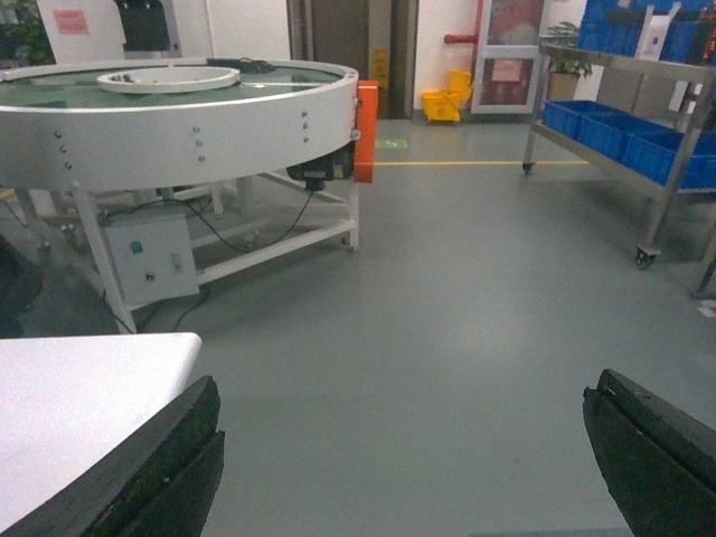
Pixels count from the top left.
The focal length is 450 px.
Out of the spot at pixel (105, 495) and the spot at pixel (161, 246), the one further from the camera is the spot at pixel (161, 246).
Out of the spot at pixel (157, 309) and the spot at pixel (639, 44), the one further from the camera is the spot at pixel (639, 44).
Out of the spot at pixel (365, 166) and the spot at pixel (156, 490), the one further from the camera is the spot at pixel (365, 166).
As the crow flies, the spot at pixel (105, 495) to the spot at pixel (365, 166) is 1.96m.
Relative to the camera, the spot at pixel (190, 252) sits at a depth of 1.61m.
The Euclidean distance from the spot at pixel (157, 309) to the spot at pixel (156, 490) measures 2.02m.
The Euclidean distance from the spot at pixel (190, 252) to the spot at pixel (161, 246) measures 0.10m.
